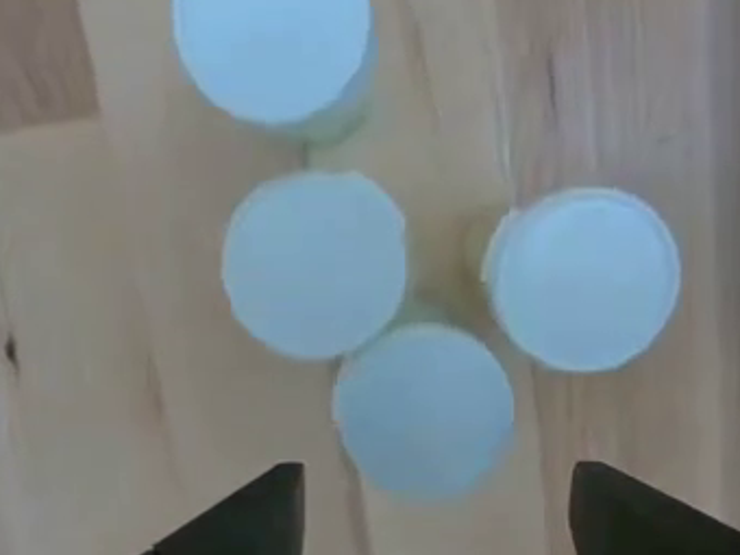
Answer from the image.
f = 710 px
**Question:** The distance from the gripper fingertips to the white cap near (314,273) is what (cm)? A rough figure will do. Just the number.
**Answer:** 4

